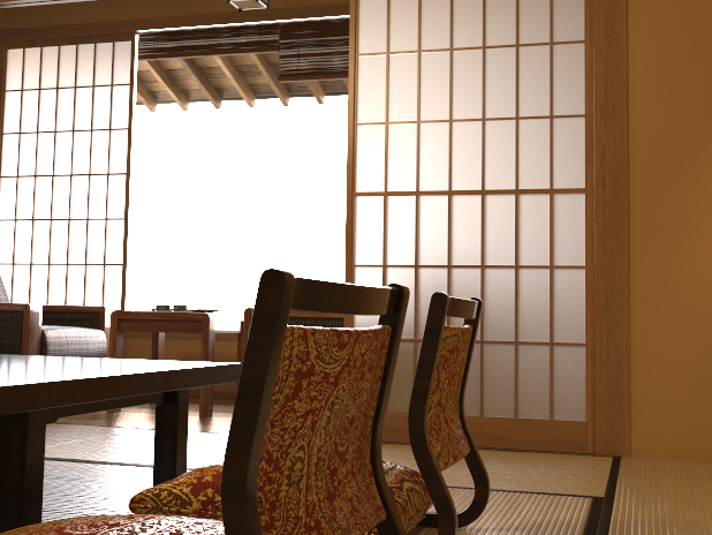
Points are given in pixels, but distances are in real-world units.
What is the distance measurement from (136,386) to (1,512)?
0.39 meters

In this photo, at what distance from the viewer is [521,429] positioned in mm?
3985

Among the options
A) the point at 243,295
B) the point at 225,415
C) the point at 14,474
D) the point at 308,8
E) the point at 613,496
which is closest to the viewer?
the point at 14,474

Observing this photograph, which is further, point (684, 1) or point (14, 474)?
point (684, 1)

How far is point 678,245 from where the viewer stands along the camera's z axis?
385 cm

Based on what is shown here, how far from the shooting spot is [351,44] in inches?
167

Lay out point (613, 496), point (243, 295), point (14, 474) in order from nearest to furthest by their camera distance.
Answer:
point (14, 474) → point (613, 496) → point (243, 295)

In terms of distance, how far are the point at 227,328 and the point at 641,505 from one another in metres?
2.77

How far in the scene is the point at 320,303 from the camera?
4.17 feet

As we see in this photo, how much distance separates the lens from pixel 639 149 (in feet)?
12.8

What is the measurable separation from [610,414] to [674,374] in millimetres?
278

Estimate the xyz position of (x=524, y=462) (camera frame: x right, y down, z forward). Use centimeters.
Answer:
(59, 68, 363)

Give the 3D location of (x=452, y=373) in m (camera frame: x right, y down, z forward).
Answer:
(0.20, 0.22, 2.18)

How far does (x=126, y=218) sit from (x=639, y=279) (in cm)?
353

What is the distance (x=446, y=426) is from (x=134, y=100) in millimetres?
4707

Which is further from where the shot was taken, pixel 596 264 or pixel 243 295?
pixel 243 295

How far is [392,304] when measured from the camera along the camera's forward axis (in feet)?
5.14

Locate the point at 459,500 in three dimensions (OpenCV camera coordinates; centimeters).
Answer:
(28, 64, 283)

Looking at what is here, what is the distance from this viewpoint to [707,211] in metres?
3.83

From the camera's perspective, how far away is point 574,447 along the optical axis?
393 centimetres

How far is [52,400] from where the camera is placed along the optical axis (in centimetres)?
197

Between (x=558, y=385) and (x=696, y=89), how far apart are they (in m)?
3.35

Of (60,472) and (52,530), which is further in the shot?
(60,472)
